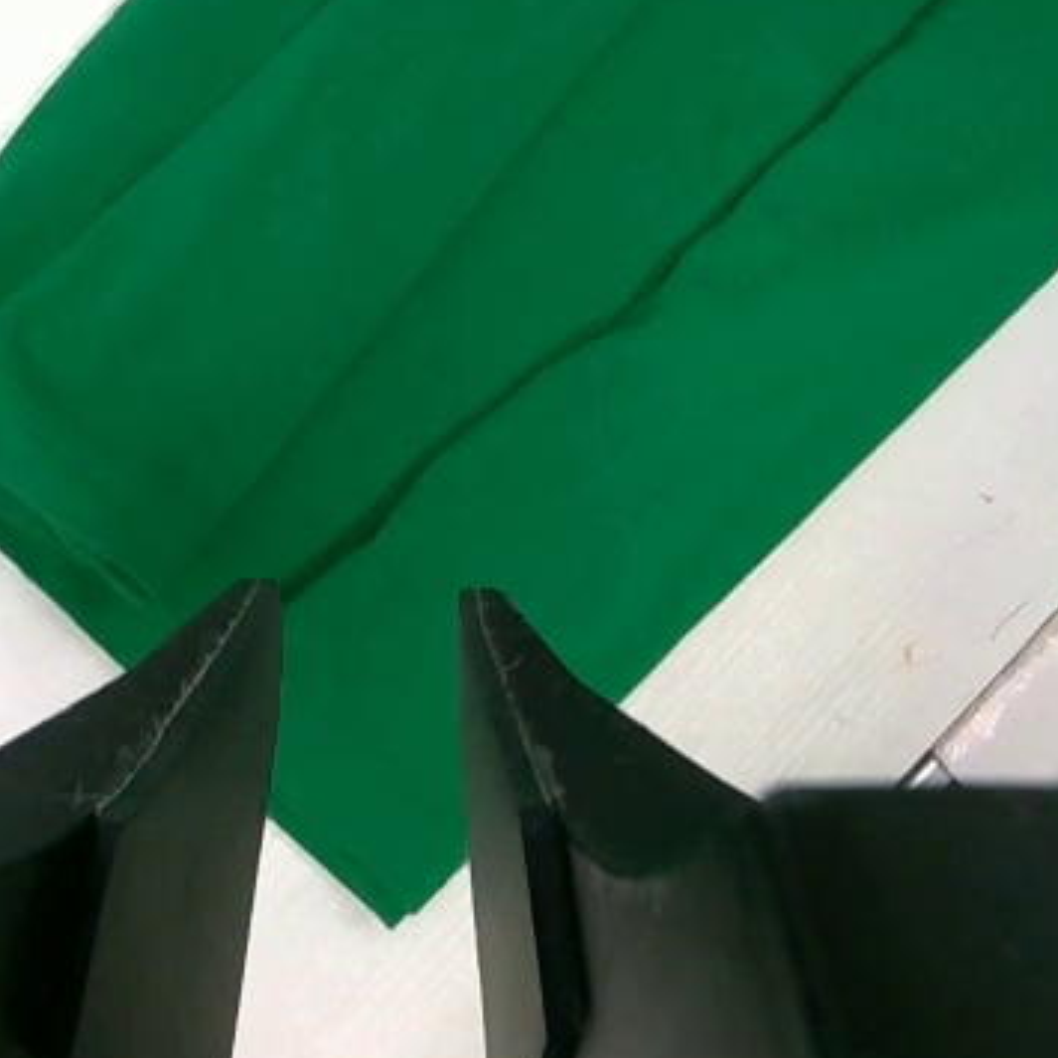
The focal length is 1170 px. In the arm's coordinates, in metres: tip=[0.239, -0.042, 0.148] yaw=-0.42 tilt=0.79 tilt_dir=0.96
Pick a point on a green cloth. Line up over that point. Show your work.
Green cloth: pixel (585, 117)
Spot straight below the gripper: (285, 489)
Error right in the picture ≈ 0.071 m
Error up in the picture ≈ 0.088 m
Picture right, in the arm's axes = (cos(yaw), sin(yaw)) = (cos(-0.42), sin(-0.42)) = (0.913, -0.408)
Picture up, in the arm's axes = (-sin(yaw), cos(yaw)) = (0.408, 0.913)
Move = error right × picture right + error up × picture up = 0.071 × (0.913, -0.408) + 0.088 × (0.408, 0.913) = (0.101, 0.051) m
Target = tip + move = (0.239, -0.042) + (0.101, 0.051) = (0.340, 0.009) m
Length of the move = √(0.101² + 0.051²) = 0.113 m
Lined up to begin with (within 0.02 m)? 0.113 ≥ 0.02, so no
